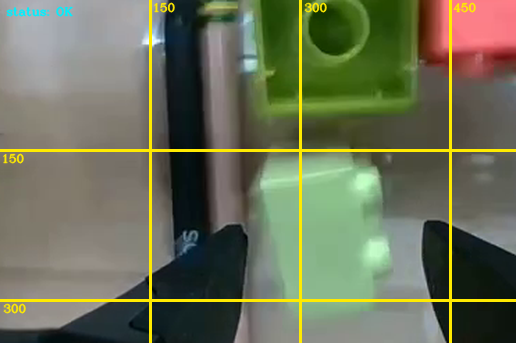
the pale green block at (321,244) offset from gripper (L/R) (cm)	left: 0.4
